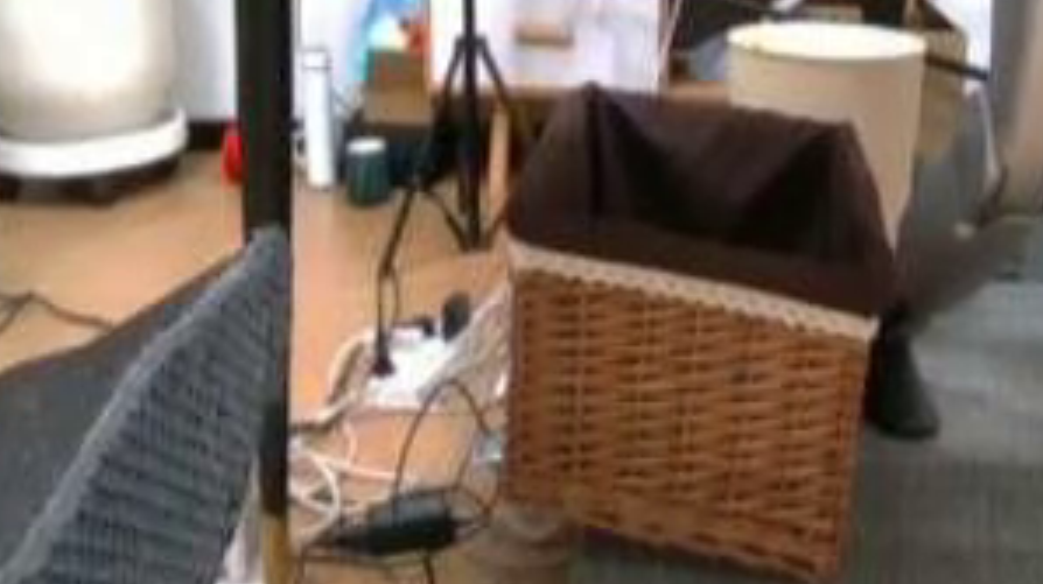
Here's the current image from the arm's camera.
what is distance of the wicker basket at (687, 414) to the camera
(in millimeters) Answer in a sentence.
=> Its depth is about 939 mm.
What's the span of the wicker basket at (687, 414) along its longest direction? (in millimeters) Answer in a sentence.
=> I make the wicker basket at (687, 414) about 288 mm.
